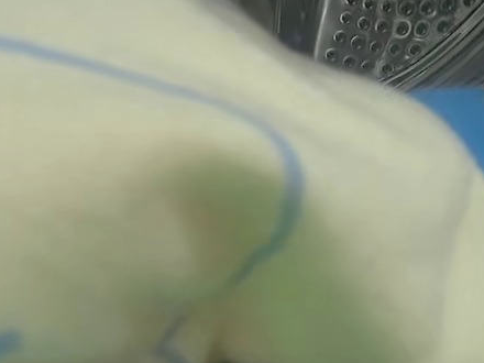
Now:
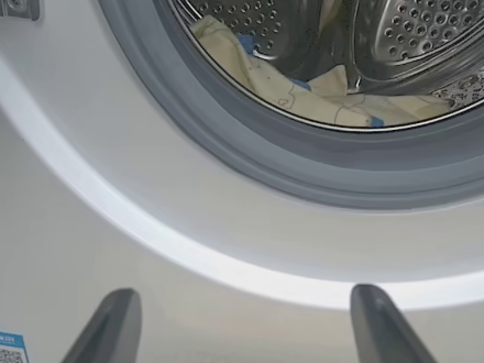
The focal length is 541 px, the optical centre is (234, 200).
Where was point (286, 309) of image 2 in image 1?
out of view
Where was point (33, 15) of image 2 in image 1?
out of view
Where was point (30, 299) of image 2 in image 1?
out of view
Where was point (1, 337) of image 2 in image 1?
out of view
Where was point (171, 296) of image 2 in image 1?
out of view
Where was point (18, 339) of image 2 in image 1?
out of view
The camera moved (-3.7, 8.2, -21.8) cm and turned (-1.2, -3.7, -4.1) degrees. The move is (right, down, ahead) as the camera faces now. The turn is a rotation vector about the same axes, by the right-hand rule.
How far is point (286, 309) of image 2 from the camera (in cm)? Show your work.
In image 1: out of view, so can't triangulate
Depth by eye ≈ 37.0 cm
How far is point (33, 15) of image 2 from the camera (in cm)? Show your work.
In image 1: out of view, so can't triangulate
Depth by eye ≈ 29.0 cm
